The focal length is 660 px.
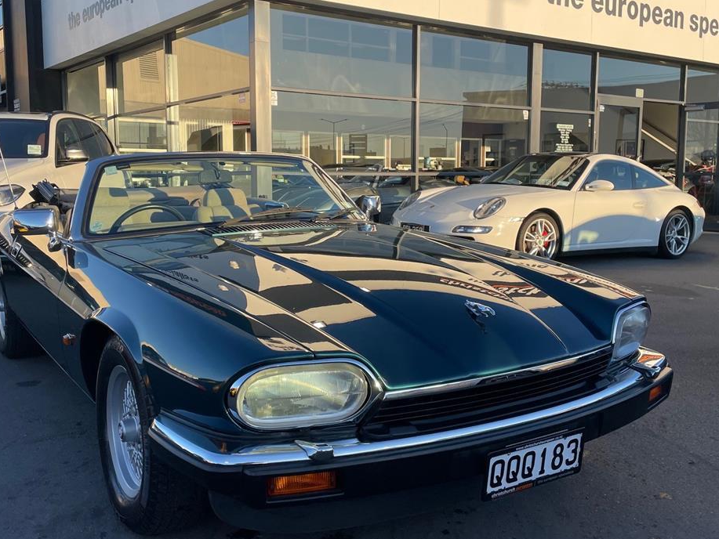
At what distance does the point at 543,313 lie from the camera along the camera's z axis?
2.34m

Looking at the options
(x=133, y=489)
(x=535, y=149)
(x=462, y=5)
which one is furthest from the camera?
(x=535, y=149)

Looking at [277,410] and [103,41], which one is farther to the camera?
[103,41]

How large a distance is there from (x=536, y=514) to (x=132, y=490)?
1465 mm

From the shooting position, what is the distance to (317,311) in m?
2.04

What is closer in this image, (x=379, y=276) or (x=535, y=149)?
(x=379, y=276)

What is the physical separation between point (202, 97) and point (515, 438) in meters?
10.0

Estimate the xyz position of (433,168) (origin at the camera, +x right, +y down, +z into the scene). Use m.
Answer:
(1.30, -1.79, 11.72)

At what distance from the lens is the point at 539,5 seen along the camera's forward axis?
11670 mm

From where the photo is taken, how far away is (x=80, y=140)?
7.38m

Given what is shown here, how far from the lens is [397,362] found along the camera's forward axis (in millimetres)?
1889

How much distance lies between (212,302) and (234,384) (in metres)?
0.38

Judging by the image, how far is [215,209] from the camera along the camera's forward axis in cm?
330

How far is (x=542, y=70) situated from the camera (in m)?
12.6

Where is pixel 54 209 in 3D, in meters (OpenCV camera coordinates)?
(-1.58, -0.31, 3.34)

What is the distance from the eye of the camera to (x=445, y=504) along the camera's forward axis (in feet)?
6.34

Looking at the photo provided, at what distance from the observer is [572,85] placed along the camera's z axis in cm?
1324

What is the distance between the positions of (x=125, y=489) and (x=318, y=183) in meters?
2.06

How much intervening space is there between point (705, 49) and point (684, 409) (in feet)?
44.5

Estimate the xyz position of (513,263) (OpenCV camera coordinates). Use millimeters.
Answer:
(674, -27, 2914)

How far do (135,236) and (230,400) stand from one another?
153 centimetres

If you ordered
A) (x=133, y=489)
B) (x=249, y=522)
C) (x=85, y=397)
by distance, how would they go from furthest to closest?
(x=85, y=397) → (x=133, y=489) → (x=249, y=522)

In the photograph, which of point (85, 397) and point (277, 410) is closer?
point (277, 410)
